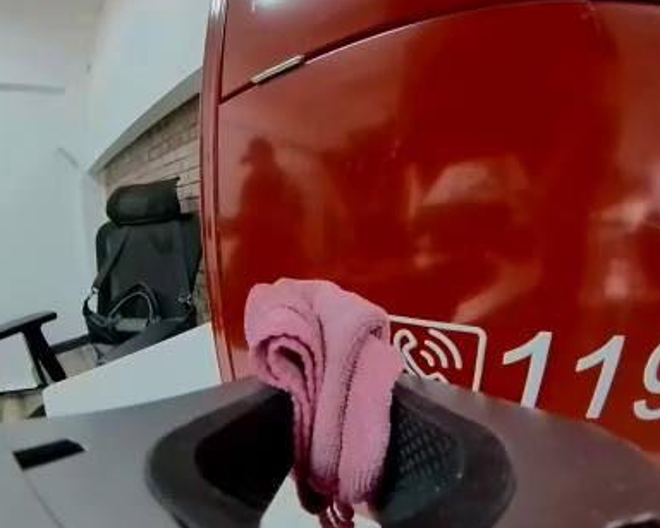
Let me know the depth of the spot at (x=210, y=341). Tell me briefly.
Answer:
Close to 47.7 cm.
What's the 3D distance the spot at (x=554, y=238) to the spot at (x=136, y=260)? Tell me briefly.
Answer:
Looks like 110.6 cm.
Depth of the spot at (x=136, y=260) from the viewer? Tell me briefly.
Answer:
The spot at (x=136, y=260) sits about 84.3 cm away.
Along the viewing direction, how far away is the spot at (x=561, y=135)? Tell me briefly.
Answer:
Depth: 6.2 cm.
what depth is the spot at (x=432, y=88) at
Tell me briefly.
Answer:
8.2 cm.
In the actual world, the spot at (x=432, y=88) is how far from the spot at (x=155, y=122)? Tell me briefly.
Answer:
My estimate is 145.4 cm.
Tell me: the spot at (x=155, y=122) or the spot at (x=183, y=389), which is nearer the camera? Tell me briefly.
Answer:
The spot at (x=183, y=389), by the look of it.
